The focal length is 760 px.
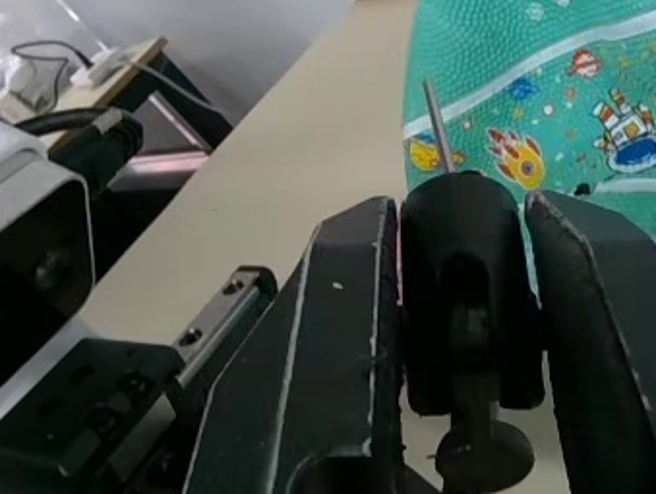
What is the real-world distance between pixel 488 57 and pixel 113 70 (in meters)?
1.363

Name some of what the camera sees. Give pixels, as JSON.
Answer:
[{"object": "black needle fitting", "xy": [461, 297]}, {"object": "thin needle", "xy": [430, 121]}]

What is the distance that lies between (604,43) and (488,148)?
0.206ft

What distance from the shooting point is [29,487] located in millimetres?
175

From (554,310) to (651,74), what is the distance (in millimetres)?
182

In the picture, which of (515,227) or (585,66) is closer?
(515,227)

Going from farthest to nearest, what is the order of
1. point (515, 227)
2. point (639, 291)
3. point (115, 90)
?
point (115, 90)
point (515, 227)
point (639, 291)

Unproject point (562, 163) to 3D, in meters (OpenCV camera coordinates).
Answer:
(0.085, -0.030, 0.267)

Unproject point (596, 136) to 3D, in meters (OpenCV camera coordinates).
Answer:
(0.094, -0.038, 0.256)

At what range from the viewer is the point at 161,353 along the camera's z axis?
0.198 m

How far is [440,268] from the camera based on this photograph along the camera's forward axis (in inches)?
3.45

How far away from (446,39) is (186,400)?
17.2 centimetres

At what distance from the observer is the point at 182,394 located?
0.632 ft

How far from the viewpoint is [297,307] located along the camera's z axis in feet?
0.241

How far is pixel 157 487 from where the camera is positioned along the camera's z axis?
17.9cm

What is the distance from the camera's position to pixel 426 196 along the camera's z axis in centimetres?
9.6

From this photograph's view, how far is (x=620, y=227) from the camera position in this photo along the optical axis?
80 millimetres

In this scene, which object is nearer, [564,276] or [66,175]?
[564,276]
